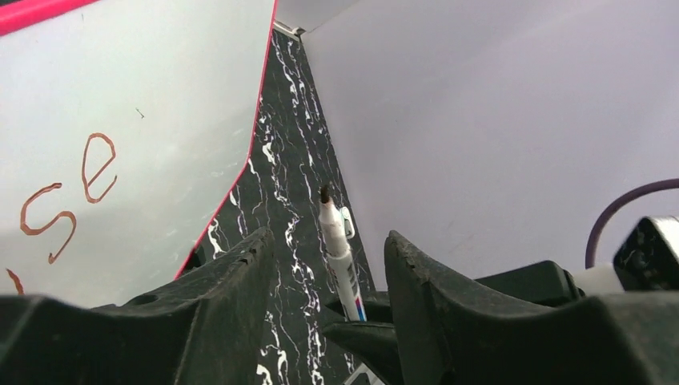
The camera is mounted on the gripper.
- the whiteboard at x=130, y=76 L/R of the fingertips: left
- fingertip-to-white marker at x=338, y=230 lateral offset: right: 4 millimeters
